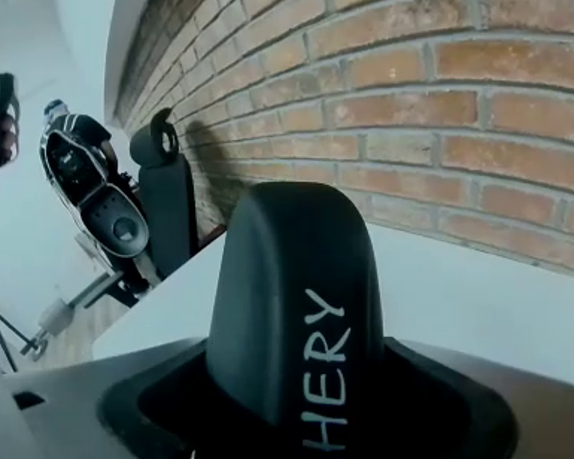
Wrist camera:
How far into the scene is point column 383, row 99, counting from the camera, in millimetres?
282

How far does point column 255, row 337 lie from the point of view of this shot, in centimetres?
8.0

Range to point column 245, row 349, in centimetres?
8.1

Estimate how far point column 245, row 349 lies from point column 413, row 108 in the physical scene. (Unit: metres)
0.335

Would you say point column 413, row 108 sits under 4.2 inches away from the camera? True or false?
False.

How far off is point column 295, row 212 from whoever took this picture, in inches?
4.1

